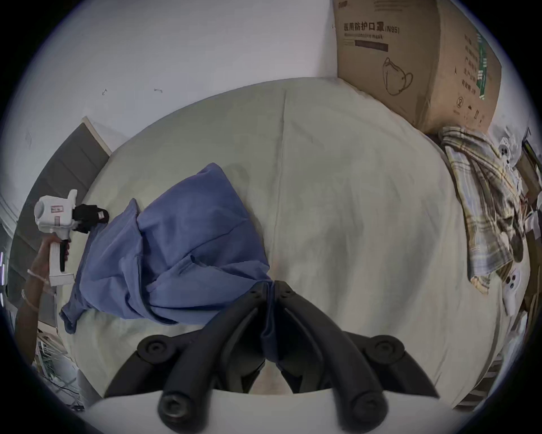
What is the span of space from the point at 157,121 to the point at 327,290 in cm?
106.1

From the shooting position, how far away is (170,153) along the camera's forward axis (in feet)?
1.130

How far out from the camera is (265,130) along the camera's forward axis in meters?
0.302

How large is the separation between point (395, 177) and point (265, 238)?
216mm

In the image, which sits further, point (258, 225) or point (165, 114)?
point (165, 114)

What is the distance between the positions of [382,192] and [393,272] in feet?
0.353

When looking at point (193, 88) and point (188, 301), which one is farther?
point (193, 88)

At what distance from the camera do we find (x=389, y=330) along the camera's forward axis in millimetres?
102

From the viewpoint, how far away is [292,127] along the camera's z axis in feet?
0.966

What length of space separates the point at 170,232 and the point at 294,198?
0.164 meters

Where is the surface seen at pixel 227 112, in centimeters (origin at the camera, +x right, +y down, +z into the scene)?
(-13.4, -32.4, 41.4)

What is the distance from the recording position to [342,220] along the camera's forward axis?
0.570ft

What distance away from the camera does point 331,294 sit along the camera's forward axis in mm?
135

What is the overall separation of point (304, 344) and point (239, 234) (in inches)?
5.29

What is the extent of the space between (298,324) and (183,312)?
145 mm

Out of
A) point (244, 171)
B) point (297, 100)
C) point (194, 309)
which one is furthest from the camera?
point (297, 100)

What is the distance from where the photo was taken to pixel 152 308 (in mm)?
141

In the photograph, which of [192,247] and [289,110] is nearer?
[192,247]

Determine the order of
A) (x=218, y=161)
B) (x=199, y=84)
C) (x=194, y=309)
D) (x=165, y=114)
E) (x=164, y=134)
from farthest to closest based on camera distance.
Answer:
1. (x=165, y=114)
2. (x=199, y=84)
3. (x=164, y=134)
4. (x=218, y=161)
5. (x=194, y=309)

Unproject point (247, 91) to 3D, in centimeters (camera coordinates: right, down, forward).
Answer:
(-9.7, -52.5, 52.9)

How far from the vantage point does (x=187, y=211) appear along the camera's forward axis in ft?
0.594

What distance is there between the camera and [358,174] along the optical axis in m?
0.206

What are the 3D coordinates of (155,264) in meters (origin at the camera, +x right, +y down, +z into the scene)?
(-0.150, 0.061, 0.168)
